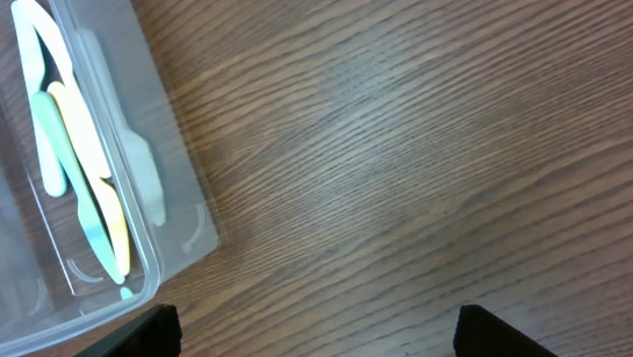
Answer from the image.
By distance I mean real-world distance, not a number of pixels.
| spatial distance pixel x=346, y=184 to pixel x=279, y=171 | 5.2 cm |
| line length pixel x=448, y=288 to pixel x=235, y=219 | 16.6 cm |
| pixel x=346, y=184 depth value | 27.3 cm |
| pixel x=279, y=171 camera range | 28.5 cm |
